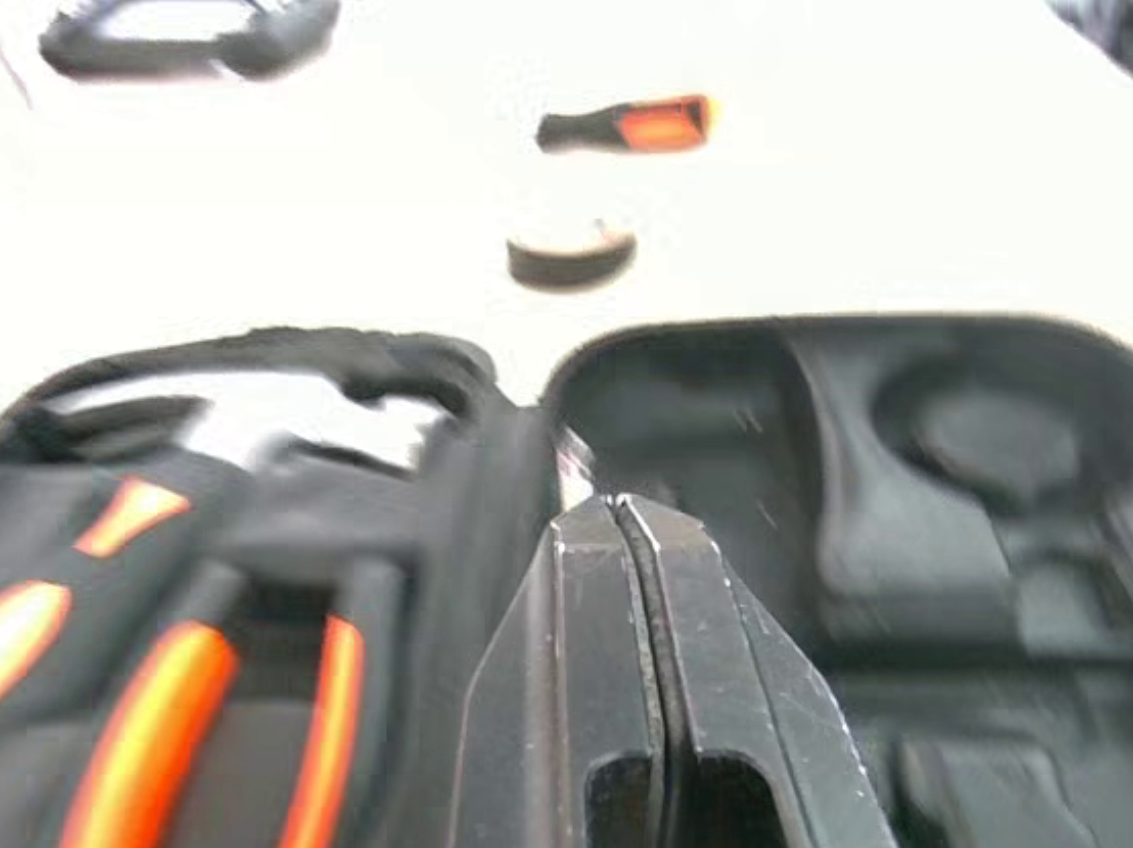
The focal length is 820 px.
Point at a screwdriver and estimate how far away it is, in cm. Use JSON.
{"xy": [665, 123], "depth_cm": 36.2}
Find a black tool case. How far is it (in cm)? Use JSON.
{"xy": [921, 720], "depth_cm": 14.2}
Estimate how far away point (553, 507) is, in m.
0.17
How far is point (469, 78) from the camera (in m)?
0.47
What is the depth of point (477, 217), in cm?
33.6
